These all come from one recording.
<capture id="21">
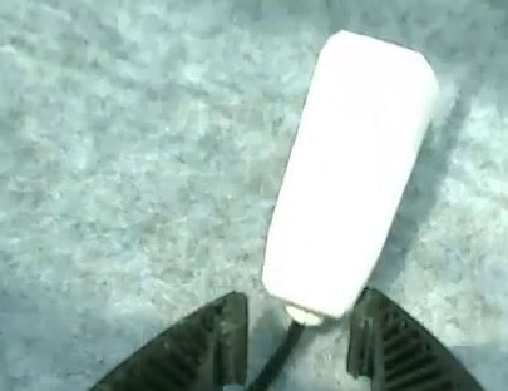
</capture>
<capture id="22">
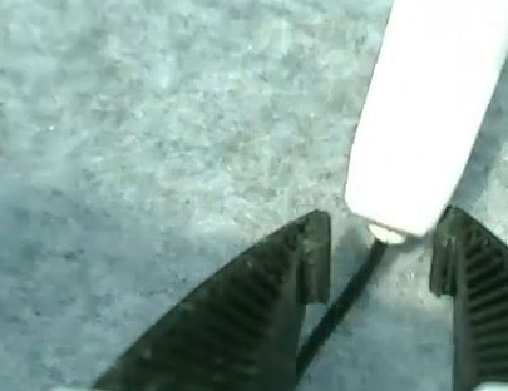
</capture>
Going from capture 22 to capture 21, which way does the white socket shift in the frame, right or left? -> left
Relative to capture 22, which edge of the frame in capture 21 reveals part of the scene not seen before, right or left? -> right
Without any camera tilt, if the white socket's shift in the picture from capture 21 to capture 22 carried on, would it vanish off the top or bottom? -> top
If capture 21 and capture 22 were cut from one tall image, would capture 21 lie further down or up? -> up
